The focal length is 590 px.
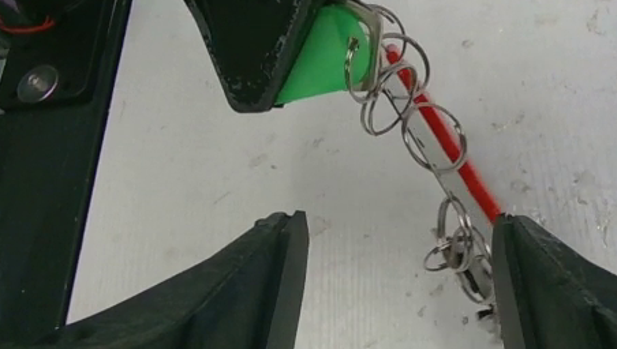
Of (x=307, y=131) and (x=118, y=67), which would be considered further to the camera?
(x=118, y=67)

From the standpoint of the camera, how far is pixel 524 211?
297 millimetres

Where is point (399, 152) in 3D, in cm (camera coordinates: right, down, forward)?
(5.2, -1.3, 33.5)

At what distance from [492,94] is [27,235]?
0.292m

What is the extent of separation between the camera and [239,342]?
9.7 centimetres

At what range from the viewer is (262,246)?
0.118 m

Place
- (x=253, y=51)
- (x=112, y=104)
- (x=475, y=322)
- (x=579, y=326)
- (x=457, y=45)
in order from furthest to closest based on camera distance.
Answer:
(x=112, y=104) → (x=457, y=45) → (x=475, y=322) → (x=253, y=51) → (x=579, y=326)

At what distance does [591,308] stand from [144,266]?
1.014 ft

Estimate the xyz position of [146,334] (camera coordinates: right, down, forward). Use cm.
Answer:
(-1.9, 2.0, 7.7)

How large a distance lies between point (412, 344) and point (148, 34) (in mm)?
284

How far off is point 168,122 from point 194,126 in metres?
0.019

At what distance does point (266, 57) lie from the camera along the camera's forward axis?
0.517ft

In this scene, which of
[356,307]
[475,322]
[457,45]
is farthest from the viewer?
[457,45]

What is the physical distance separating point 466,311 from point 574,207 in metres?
0.077

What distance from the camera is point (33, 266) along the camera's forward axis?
0.380m

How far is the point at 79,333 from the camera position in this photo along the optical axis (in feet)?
0.266

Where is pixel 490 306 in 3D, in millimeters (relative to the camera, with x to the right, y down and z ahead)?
(90, 65, 283)

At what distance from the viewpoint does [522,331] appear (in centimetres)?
11.1

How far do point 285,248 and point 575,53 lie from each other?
26.6 cm

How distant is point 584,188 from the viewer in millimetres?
291

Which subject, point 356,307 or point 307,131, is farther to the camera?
point 307,131

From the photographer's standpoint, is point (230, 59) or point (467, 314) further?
point (467, 314)

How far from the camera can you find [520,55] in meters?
0.336
